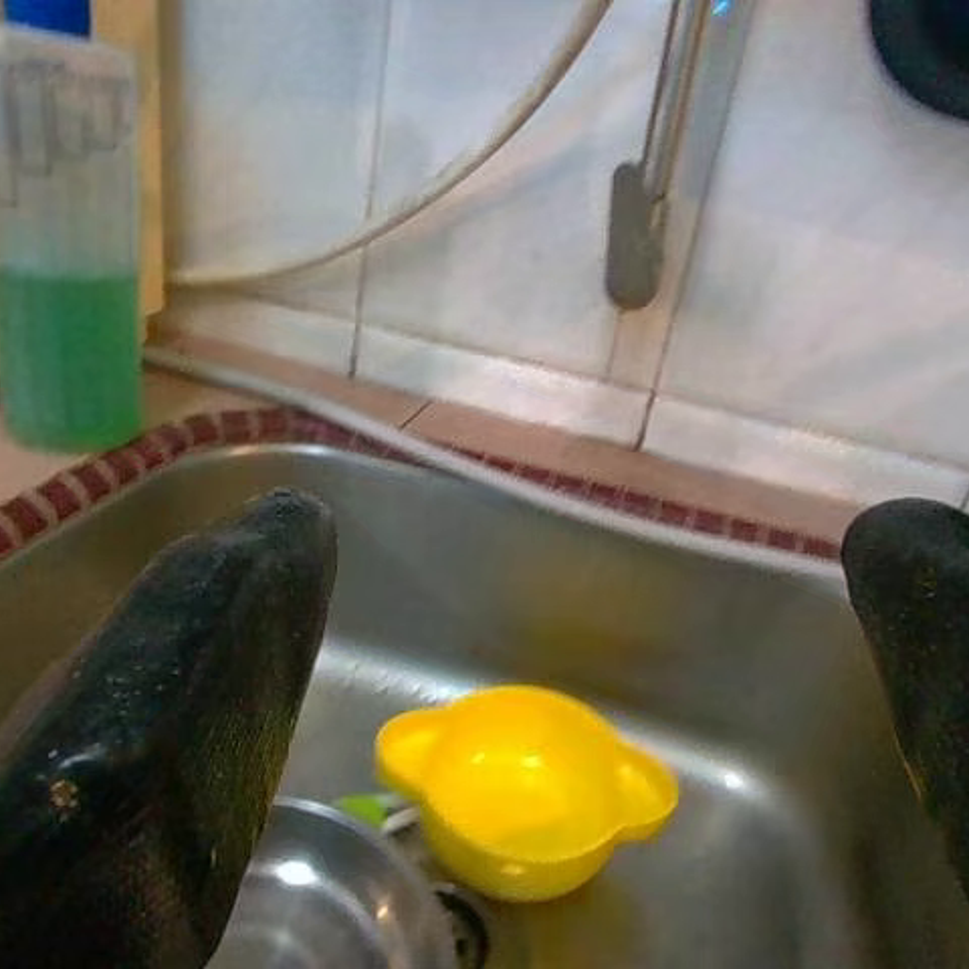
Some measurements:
Question: How wide do my fingers need to spread to hold the yellow bowl?
(1) 4.0 centimeters (2) 10.9 centimeters (3) 17.9 centimeters (4) 6.6 centimeters
Answer: (2) 10.9 centimeters

